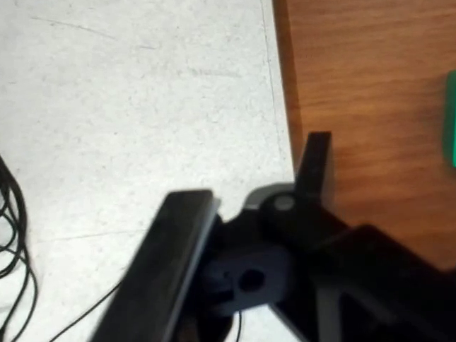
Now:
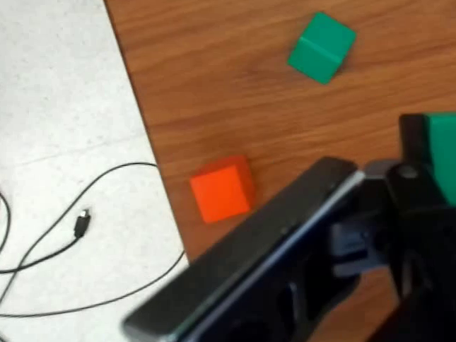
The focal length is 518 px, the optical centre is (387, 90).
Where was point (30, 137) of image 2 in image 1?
[77, 208]
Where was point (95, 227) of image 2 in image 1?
hidden
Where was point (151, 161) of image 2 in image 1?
hidden
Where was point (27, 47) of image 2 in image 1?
[95, 108]
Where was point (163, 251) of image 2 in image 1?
out of view
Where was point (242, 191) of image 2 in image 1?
out of view
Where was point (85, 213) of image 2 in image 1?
hidden
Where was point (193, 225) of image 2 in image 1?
out of view
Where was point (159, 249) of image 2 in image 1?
out of view
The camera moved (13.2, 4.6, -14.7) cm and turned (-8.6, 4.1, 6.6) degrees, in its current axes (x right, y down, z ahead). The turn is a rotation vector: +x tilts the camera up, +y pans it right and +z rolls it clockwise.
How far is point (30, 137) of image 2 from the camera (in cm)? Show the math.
Match in image 1: (77, 208)
Lens distortion: small
With the camera's turn undone = (77, 208) rotated by (8.6, -4.1, -6.6) degrees = (46, 169)
Shift in y = 169 − 137 = 32 px
Pixels from centre = 169 − 90 = 79 px
Depth = (focal length × move down − pixels from centre × move ahead) ÷ shift = (518 × 4.6 − 79 × (-14.7)) ÷ 32 = (2382.8 − (-1161.3)) ÷ 32 = 3544.1 ÷ 32 = 110.8 cm
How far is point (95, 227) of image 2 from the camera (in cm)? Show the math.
Match in image 1: hidden, so can't triangulate
Estimated depth ≈ 111.9 cm
